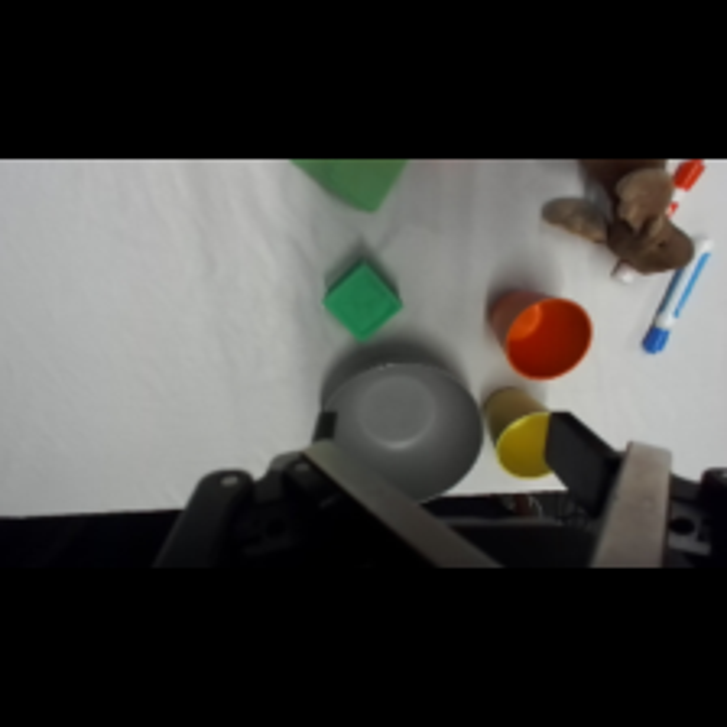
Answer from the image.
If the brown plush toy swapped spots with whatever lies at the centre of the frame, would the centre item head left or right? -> right
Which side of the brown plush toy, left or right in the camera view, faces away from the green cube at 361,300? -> right
